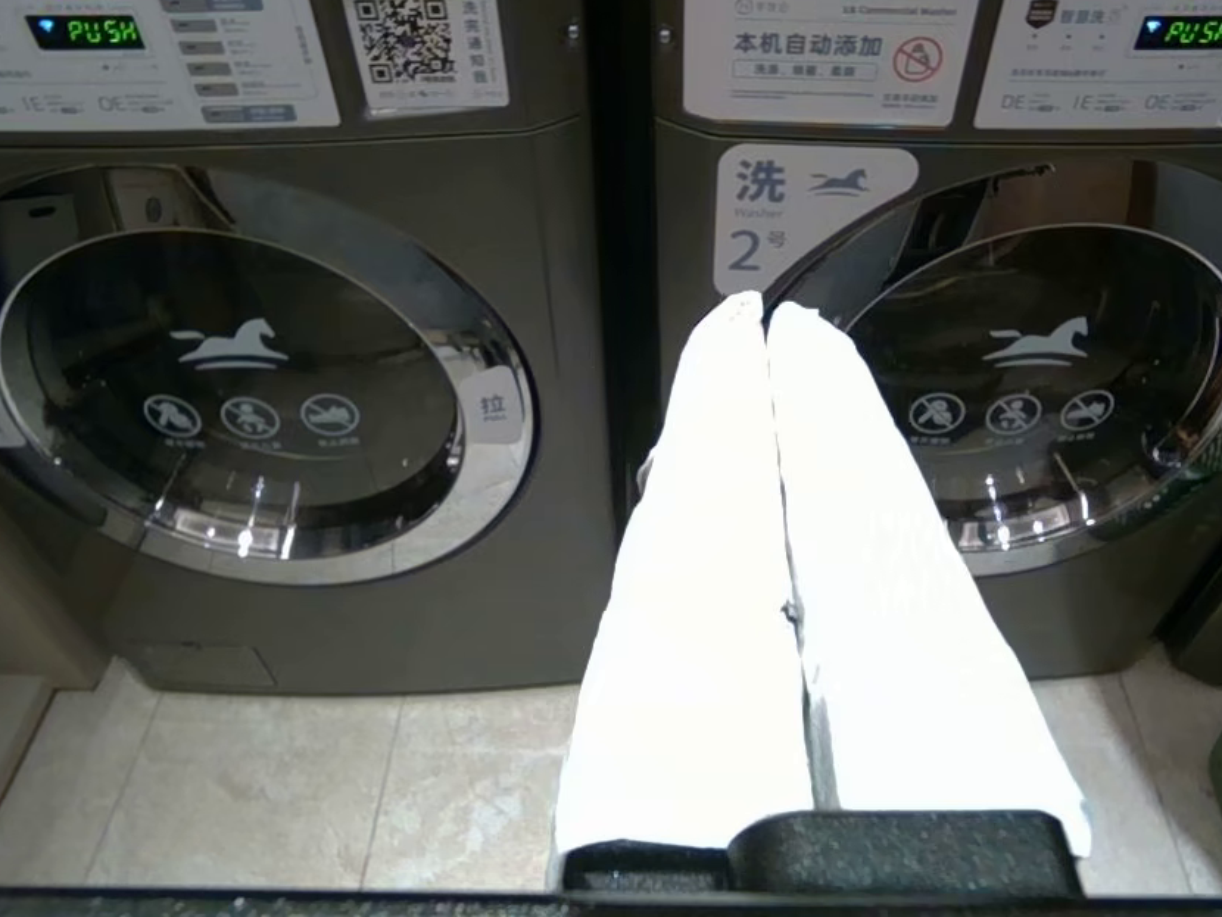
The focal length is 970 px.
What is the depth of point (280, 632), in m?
1.190
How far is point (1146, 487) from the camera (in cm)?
103.5
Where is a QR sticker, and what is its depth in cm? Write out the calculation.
Location: (430, 46)
Edges: (356, 54), (503, 43)
Span in pixels = sqrt((503 - 356)^2 + (54 - 43)^2) = 147 px
Real span: about 10.0 cm
Depth = focal length * real span / span in pixels = 970 * 10.0 / 147 = 66.0 cm
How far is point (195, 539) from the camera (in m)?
1.040
